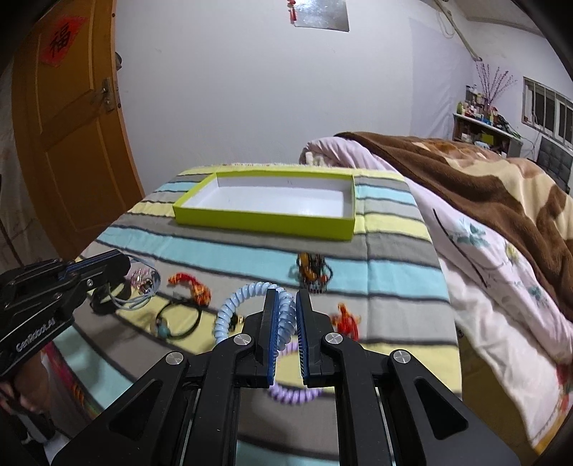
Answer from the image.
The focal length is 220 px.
Tell me which of point <365, 287> and point <181, 212> is more distant from the lens.
point <181, 212>

Next: point <199, 345> or point <158, 131>, which is closer to the camera?
point <199, 345>

Work out how far point <426, 142> is from the camera's viewpoint. (in cm) Roughly is fine.
72 centimetres

Give me the range from the camera to point <421, 360>. (in cm) Roughly is fine.
14 centimetres

